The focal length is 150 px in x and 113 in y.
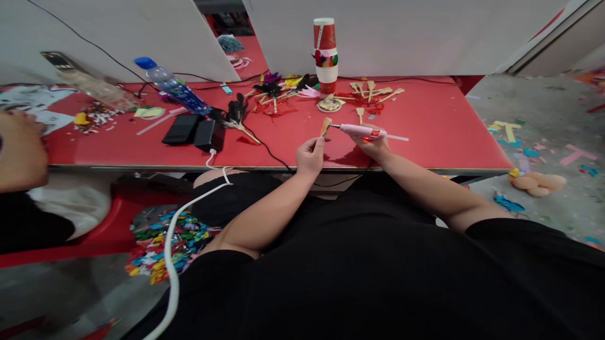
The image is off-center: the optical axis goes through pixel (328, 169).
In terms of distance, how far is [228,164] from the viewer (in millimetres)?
459

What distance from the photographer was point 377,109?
552 mm

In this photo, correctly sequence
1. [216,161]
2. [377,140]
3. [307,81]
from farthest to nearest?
[307,81] > [216,161] > [377,140]

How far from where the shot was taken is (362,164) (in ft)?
1.420

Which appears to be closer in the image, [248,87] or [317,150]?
[317,150]

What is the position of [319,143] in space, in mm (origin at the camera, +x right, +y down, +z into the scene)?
(-22, -81, 367)

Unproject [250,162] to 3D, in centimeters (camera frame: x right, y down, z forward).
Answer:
(-23.5, -2.5, 45.8)

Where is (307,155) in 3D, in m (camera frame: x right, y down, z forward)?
(-0.052, -0.043, 0.362)

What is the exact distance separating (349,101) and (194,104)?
54.5 cm

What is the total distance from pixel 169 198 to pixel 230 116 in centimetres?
99.0

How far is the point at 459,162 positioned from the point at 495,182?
114.3cm

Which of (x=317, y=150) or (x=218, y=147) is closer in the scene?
(x=317, y=150)

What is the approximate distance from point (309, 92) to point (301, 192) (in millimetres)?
521

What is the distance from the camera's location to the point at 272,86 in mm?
638

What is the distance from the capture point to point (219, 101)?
0.617m

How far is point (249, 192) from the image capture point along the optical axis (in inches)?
15.11

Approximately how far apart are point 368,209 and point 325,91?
582mm

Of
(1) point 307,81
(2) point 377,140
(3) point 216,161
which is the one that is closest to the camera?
(2) point 377,140

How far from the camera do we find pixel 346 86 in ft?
2.065

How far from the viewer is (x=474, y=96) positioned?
5.233ft

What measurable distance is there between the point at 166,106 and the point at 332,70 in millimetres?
688

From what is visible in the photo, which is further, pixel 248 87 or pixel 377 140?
pixel 248 87

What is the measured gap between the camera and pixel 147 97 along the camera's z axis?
0.653 meters
